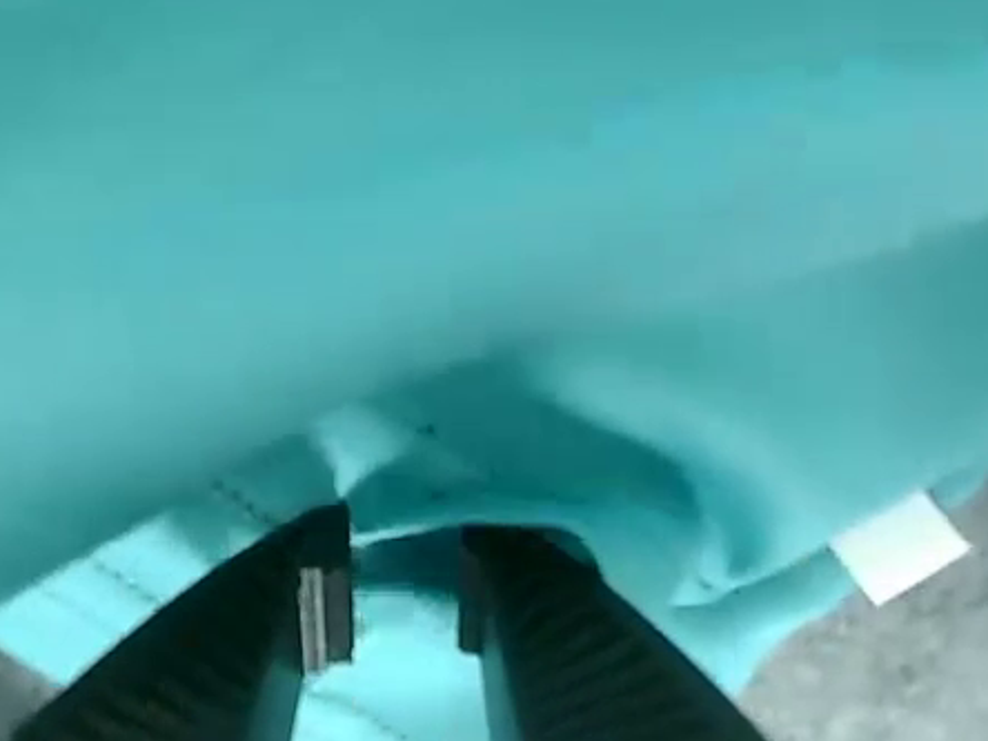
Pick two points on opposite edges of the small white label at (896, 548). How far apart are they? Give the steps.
True span ≈ 1.4 cm
Endpoints: (852, 576), (947, 518)
Span in the image = √((947 − 852)² + (576 − 518)²) = 111 px
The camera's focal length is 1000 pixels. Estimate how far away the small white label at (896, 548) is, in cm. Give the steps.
Distance from the camera = focal length × true span / span in the image = 1000 × 1.4 / 111 = 12.6 cm
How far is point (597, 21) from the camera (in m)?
0.112
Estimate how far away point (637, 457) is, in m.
0.128
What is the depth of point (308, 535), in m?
0.121
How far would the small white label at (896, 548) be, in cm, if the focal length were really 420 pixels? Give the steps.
Distance from the camera = focal length × true span / span in the image = 420 × 1.4 / 111 = 5.3 cm
